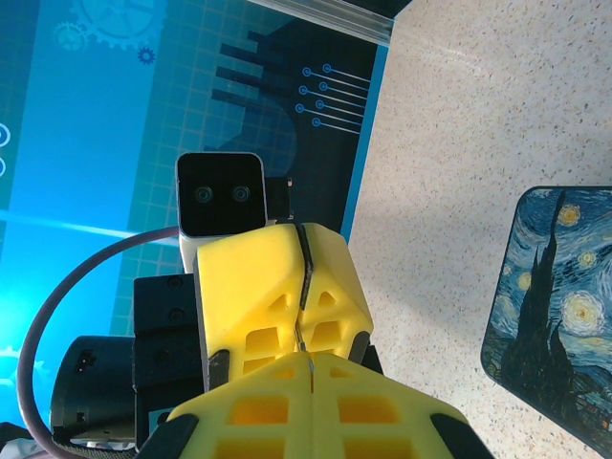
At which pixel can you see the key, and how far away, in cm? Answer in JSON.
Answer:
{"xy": [301, 338], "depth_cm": 10.6}

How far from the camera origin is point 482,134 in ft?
1.335

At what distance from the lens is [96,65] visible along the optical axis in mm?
646

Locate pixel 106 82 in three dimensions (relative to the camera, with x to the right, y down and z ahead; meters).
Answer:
(-0.354, -0.265, 0.653)

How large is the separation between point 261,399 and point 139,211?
2.266ft

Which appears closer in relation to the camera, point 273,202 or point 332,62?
point 273,202

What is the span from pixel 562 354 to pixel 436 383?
0.225m

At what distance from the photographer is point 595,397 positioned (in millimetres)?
181

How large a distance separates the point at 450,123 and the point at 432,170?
0.061 metres

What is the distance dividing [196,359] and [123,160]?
0.623 metres

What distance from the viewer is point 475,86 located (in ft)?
1.414

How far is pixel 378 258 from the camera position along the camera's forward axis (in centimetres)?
59.0

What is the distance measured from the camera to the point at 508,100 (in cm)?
37.8

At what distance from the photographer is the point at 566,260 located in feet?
0.682

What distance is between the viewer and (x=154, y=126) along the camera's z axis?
68.1 centimetres

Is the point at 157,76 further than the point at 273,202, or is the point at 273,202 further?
the point at 157,76

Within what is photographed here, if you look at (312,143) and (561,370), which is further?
(312,143)

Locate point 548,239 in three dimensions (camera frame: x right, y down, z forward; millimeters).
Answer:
(144, 4, 221)
